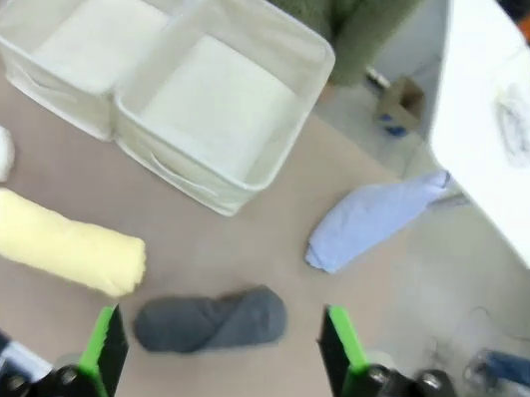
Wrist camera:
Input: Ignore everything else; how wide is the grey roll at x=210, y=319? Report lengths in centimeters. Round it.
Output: 7 centimeters
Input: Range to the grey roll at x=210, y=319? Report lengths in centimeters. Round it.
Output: 45 centimeters
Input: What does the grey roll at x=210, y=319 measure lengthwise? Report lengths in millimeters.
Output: 209 millimeters
